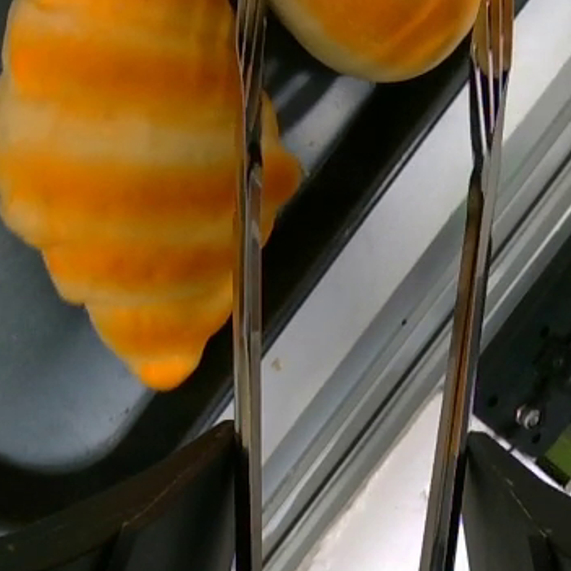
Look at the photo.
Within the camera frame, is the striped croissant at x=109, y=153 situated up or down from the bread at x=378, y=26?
down

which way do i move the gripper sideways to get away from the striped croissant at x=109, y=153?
right

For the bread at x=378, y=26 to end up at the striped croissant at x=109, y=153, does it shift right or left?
left

